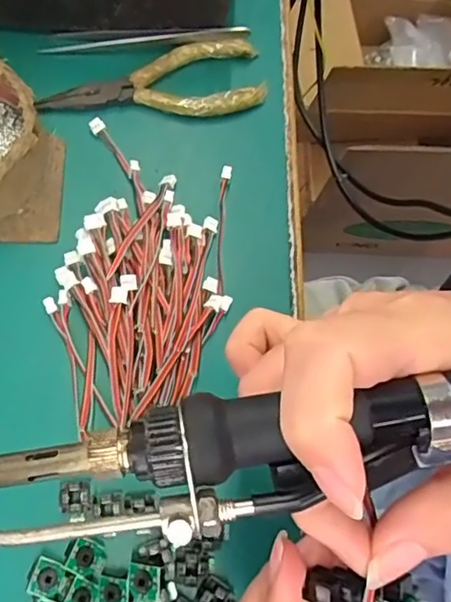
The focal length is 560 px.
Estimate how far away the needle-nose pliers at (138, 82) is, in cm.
32.8
